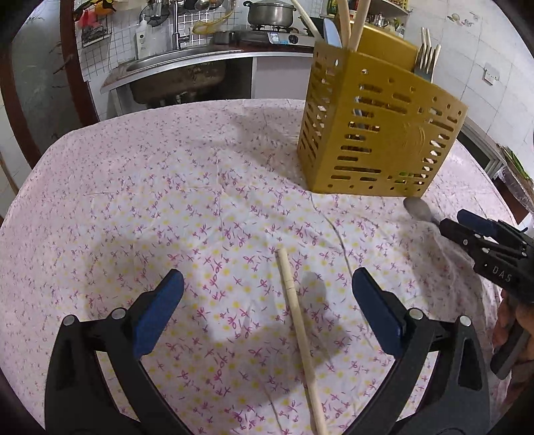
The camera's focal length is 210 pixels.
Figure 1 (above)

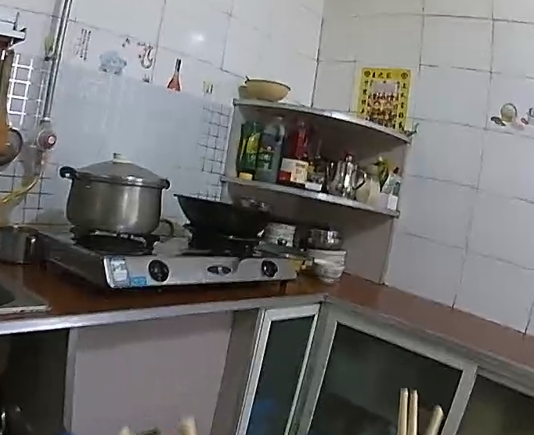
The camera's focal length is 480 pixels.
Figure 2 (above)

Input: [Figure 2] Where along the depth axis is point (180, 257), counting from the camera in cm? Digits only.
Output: 119.6
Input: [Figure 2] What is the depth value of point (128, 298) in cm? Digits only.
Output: 103.6
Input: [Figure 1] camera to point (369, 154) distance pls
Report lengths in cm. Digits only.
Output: 15.5
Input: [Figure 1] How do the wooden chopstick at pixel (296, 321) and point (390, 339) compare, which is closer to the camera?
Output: point (390, 339)
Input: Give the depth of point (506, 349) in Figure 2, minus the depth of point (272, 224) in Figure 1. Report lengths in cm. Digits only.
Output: 117.2
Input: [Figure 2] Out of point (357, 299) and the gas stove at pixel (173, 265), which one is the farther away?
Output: point (357, 299)
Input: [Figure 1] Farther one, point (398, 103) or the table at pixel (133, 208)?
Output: table at pixel (133, 208)
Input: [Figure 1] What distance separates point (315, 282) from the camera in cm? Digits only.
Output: 13.7
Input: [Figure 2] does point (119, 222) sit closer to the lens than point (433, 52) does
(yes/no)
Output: Yes
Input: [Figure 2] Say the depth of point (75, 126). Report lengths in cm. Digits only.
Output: 143.5
